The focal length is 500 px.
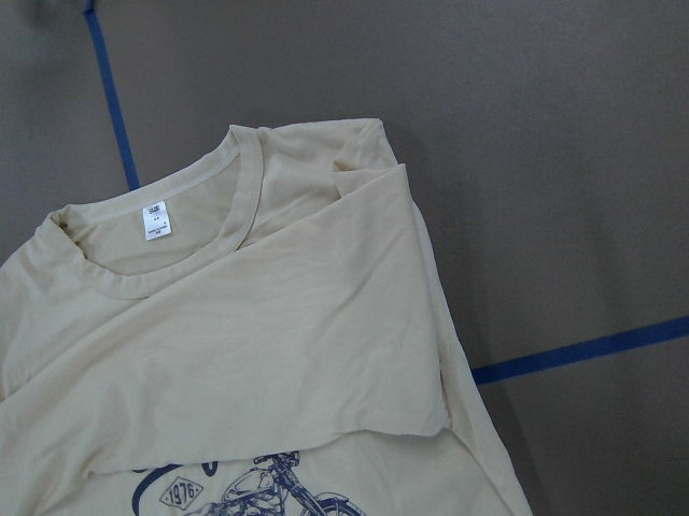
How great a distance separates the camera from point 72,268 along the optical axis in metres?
0.39

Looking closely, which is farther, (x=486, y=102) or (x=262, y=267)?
(x=262, y=267)

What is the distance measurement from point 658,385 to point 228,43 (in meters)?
0.35

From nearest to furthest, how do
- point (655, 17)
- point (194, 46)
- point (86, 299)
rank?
point (655, 17) → point (194, 46) → point (86, 299)

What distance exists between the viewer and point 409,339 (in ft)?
0.96

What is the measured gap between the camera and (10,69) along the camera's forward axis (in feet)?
1.38

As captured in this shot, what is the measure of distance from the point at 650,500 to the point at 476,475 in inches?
3.59

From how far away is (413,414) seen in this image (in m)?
0.29

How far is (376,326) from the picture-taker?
304mm

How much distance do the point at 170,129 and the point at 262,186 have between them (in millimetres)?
91

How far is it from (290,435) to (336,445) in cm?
3.1

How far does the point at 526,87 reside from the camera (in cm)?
29.1

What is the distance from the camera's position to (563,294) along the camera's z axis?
0.925 ft

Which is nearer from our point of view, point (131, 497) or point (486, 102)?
point (486, 102)

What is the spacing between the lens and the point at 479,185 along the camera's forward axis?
297 millimetres

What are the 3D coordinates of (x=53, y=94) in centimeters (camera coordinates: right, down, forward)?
(-23.8, -13.2, 40.4)

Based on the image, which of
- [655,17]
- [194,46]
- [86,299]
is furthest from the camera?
[86,299]

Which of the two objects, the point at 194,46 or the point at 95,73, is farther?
the point at 95,73

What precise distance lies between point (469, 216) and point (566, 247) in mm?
57

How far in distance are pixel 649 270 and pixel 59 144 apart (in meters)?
0.43

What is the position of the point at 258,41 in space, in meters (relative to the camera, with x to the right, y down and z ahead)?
(-0.061, -0.150, 0.347)

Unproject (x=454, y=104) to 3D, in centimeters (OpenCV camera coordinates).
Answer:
(6.6, -9.3, 30.3)

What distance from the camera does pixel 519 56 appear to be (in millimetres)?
293
